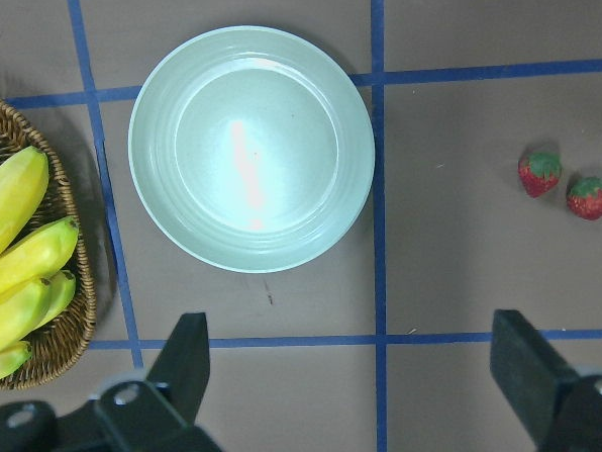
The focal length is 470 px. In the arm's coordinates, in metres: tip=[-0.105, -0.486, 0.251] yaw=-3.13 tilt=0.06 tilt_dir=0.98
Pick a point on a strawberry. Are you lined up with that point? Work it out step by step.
Strawberry: pixel (588, 196)
Where the gripper would land: (346, 181)
Error right in the picture ≈ 0.189 m
Error up in the picture ≈ -0.012 m
Picture right, in the arm's axes = (cos(yaw), sin(yaw)) = (cos(-3.13), sin(-3.13)) = (-1.000, -0.012)
Picture up, in the arm's axes = (-sin(yaw), cos(yaw)) = (0.012, -1.000)
Move = error right × picture right + error up × picture up = 0.189 × (-1.000, -0.012) + (-0.012) × (0.012, -1.000) = (-0.189, 0.010) m
Target = tip + move = (-0.105, -0.486) + (-0.189, 0.010) = (-0.294, -0.476) m
Length of the move = √((-0.189)² + 0.010²) = 0.189 m
Lined up (within 0.02 m)? 0.189 ≥ 0.02, so no
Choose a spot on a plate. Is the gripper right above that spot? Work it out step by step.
Plate: pixel (252, 141)
Where the gripper would land: (346, 181)
Error right in the picture ≈ -0.077 m
Error up in the picture ≈ 0.033 m
Picture right, in the arm's axes = (cos(yaw), sin(yaw)) = (cos(-3.13), sin(-3.13)) = (-1.000, -0.012)
Picture up, in the arm's axes = (-sin(yaw), cos(yaw)) = (0.012, -1.000)
Move = error right × picture right + error up × picture up = -0.077 × (-1.000, -0.012) + 0.033 × (0.012, -1.000) = (0.077, -0.032) m
Target = tip + move = (-0.105, -0.486) + (0.077, -0.032) = (-0.028, -0.518) m
Length of the move = √(0.077² + (-0.032)²) = 0.083 m
Lined up (within 0.02 m)? 0.083 ≥ 0.02, so no
